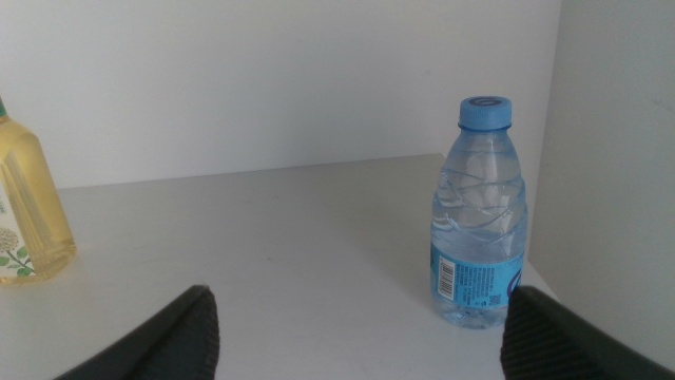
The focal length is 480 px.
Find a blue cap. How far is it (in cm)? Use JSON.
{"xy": [483, 110], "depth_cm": 29.8}
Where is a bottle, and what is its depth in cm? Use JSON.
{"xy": [479, 221], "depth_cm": 31.6}
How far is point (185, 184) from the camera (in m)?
0.616
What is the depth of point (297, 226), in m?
0.498
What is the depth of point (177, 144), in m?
0.618
